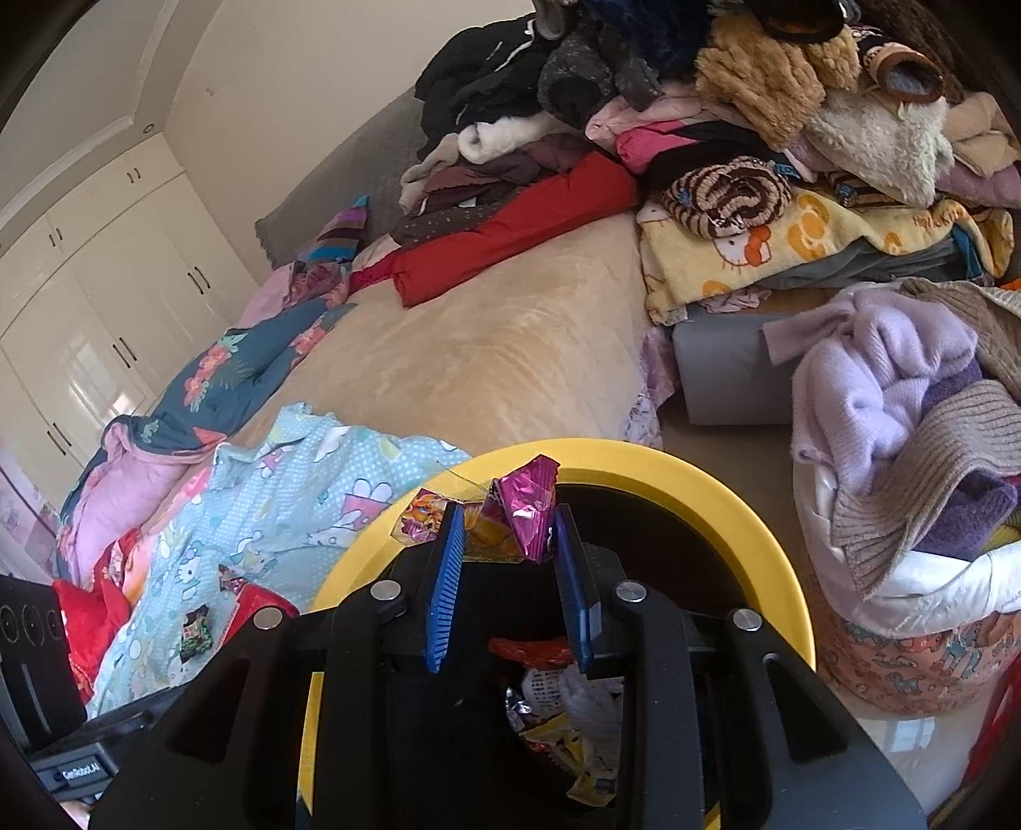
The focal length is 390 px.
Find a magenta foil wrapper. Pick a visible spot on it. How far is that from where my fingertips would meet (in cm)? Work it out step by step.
Where the fingertips would meet: pixel (511, 527), depth ≈ 12.9 cm
Magenta foil wrapper: pixel (526, 491), depth ≈ 11.8 cm
Ahead = object depth − fingertip depth = 11.8 − 12.9 = -1.1 cm
Right of the fingertips ≈ 0.5 cm
Down from the fingertips ≈ -1.5 cm
Straight-line distance = √(ahead² + right² + down²) = √((-1.1)² + 0.5² + (-1.5)²) = 1.9 cm
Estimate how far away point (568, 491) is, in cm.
23.0
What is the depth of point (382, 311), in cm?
85.5
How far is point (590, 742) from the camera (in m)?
0.249
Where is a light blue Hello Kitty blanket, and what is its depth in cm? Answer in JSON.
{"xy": [281, 508], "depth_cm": 37.3}
